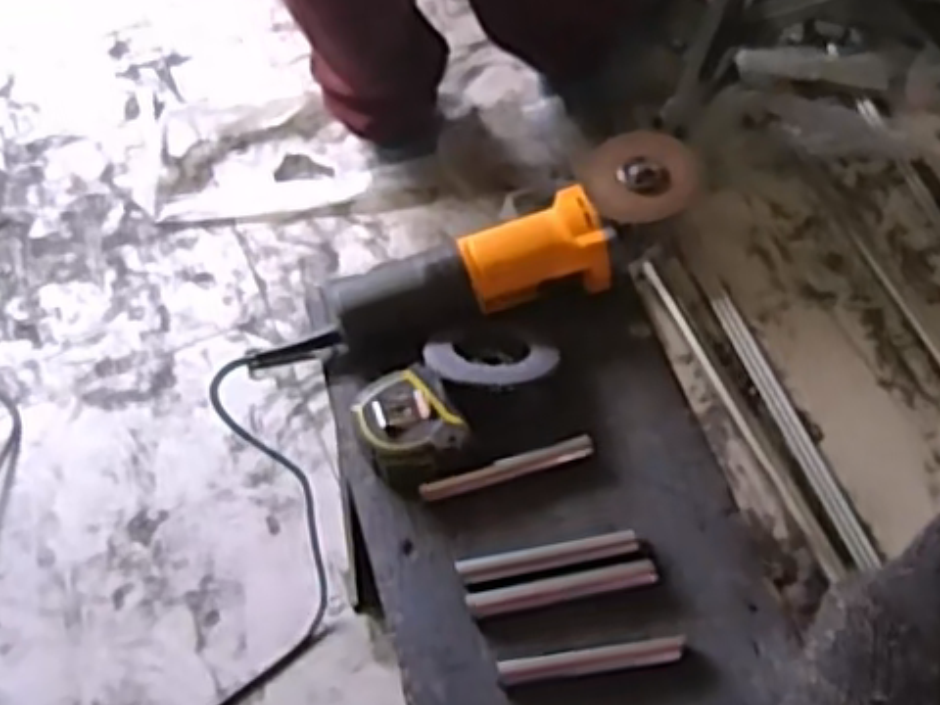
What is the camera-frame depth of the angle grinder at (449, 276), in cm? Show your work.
Opposite edges: (251, 372), (691, 149)
Real span parallel to the image plane ≈ 37.3 cm
Apparent span = sqrt((691 - 251)^2 + (372 - 149)^2) = 493 px
Focal length ≈ 1140 px
Depth = focal length * real span / apparent span = 1140 * 37.3 / 493 = 86.3 cm
